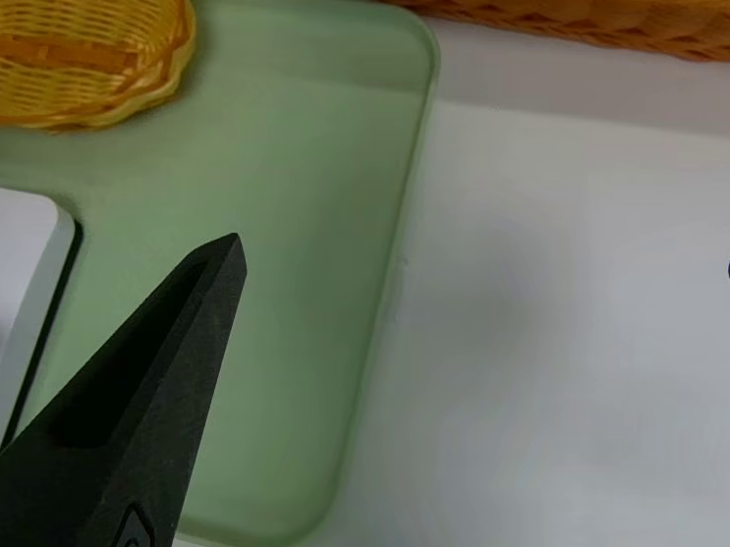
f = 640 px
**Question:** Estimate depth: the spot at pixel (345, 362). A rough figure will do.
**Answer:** Around 29 cm.

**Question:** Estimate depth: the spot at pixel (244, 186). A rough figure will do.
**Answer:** Around 33 cm.

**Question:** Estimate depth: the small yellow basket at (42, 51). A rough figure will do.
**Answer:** Around 35 cm.

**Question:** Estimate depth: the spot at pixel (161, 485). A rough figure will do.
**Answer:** Around 8 cm.

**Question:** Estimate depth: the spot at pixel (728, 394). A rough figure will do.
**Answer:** Around 26 cm.

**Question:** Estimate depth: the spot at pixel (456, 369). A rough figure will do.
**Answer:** Around 28 cm.

